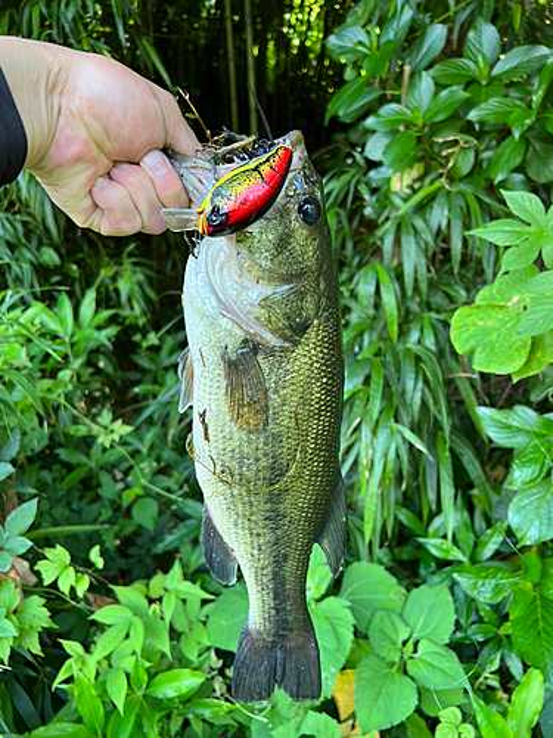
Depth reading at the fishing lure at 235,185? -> 18.1 inches
